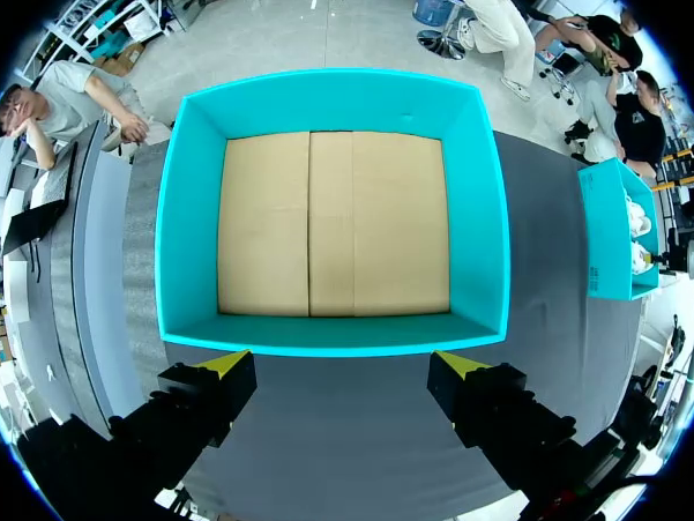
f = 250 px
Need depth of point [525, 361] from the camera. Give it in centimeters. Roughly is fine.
35 cm
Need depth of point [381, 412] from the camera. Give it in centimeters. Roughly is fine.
34 cm
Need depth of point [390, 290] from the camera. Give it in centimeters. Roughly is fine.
34 cm
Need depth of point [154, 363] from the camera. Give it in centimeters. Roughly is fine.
34 cm
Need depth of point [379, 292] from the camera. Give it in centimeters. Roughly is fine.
34 cm
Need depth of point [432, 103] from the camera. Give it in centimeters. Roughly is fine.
26 cm
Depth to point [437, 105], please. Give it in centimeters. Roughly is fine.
26 cm
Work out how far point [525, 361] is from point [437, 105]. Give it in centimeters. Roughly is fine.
47 cm
